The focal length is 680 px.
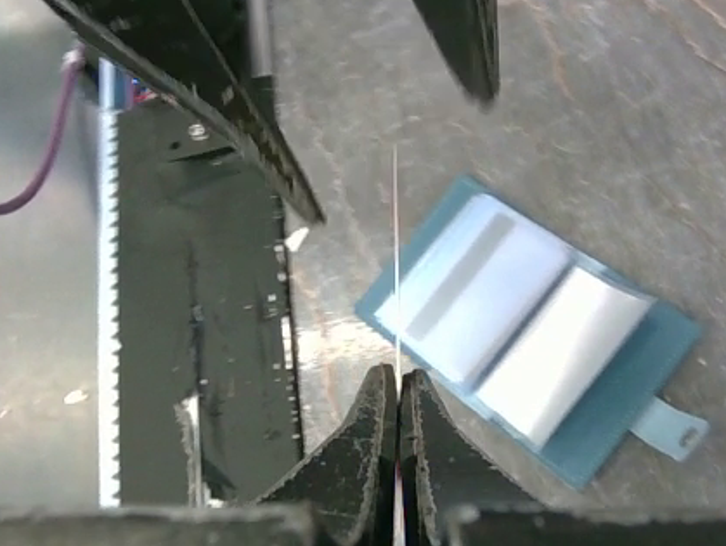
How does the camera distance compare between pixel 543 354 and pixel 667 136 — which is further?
pixel 667 136

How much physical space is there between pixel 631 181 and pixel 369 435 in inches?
12.52

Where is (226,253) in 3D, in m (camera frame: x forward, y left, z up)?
(0.432, 0.085, 0.012)

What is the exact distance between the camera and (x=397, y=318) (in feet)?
1.26

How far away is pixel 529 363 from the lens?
350 mm

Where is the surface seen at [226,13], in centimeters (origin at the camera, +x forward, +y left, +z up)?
(46.8, 9.1, 17.4)

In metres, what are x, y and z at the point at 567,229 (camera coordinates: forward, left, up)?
(0.375, -0.115, 0.024)

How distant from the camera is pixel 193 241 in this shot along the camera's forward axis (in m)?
0.44

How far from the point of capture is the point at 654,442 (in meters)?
0.33

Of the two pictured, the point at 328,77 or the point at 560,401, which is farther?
the point at 328,77

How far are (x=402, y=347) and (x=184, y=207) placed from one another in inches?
6.94

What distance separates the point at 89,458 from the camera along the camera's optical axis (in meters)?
0.42

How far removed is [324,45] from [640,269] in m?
0.25

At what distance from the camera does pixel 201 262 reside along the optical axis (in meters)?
0.43

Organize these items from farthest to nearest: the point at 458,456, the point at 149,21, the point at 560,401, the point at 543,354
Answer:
the point at 543,354, the point at 560,401, the point at 149,21, the point at 458,456

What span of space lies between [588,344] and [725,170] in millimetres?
124

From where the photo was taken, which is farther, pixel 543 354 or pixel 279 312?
pixel 279 312

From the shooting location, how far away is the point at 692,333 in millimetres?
332

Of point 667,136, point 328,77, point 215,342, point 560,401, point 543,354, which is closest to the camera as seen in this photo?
point 560,401

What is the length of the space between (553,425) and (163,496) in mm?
228

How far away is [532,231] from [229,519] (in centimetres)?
35.0

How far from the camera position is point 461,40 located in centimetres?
16.8

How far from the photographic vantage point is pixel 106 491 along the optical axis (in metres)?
0.41
